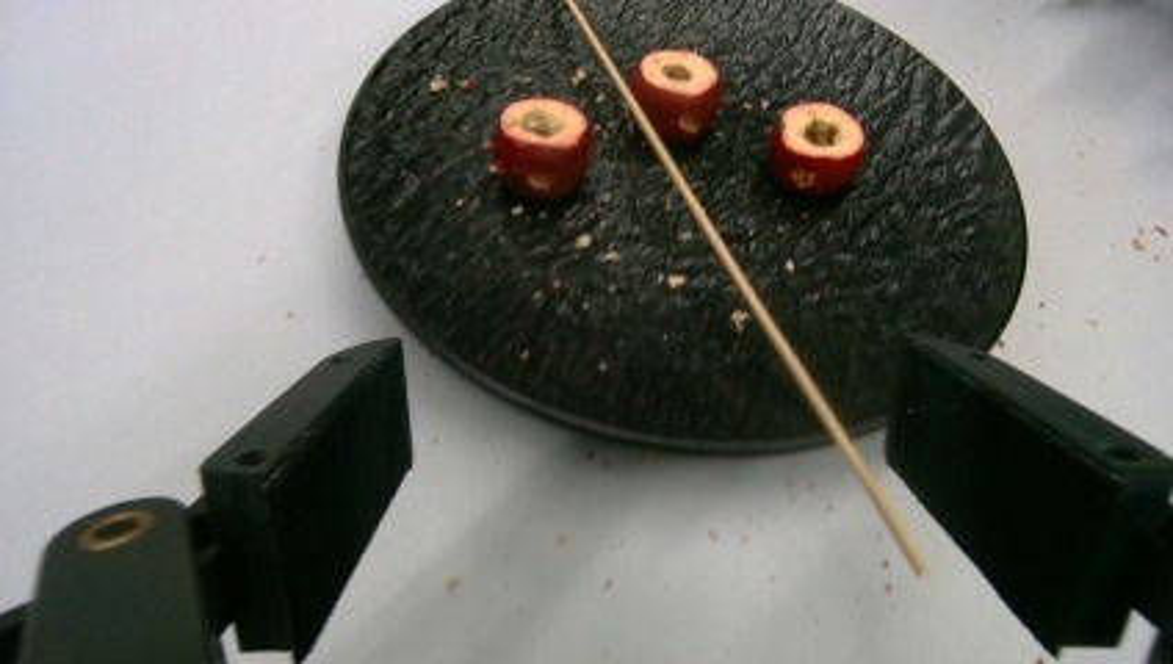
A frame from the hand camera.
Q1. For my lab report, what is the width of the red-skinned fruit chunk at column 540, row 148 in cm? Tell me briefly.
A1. It's about 2.9 centimetres across.

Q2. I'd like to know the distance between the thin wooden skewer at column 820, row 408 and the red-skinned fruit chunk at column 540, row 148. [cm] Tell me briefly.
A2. I'd say 10.2 centimetres.

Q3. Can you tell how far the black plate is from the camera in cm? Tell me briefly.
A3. About 16.0 centimetres.

